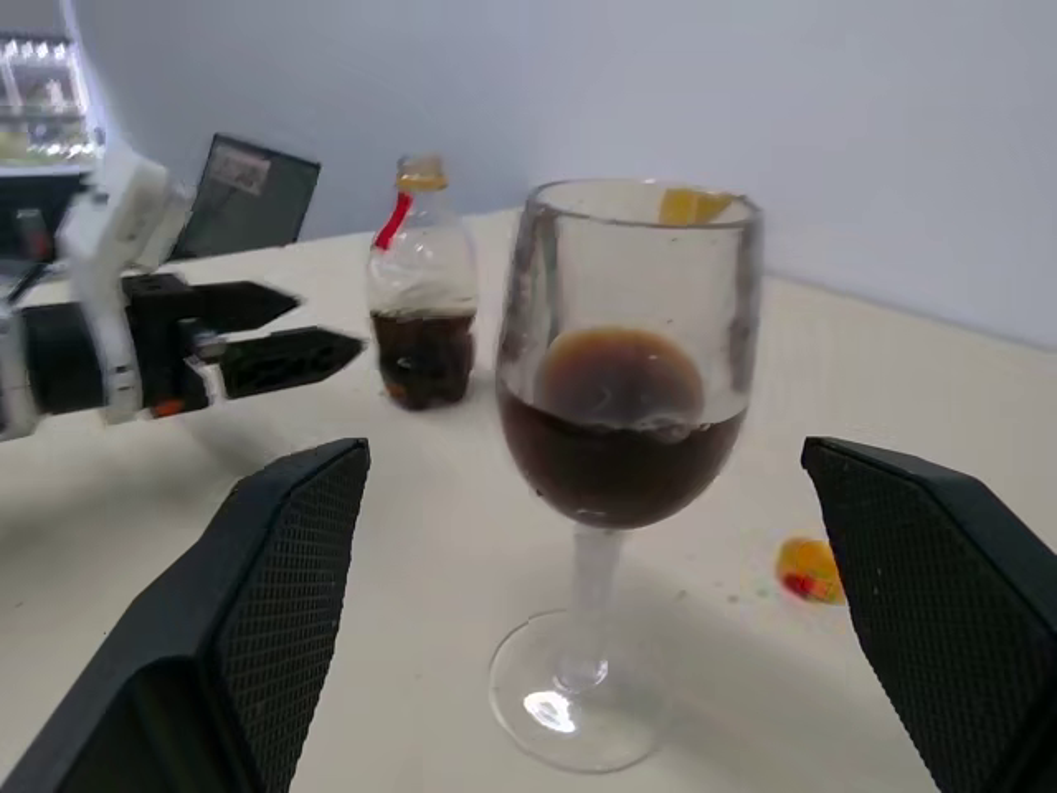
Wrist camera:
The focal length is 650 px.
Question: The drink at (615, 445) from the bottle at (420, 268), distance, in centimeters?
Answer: Roughly 22.2 centimeters

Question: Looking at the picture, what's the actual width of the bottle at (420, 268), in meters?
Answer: Roughly 0.062 meters

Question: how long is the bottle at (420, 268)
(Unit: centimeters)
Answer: Roughly 14.5 centimeters

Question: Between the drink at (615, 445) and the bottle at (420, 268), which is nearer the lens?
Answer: The drink

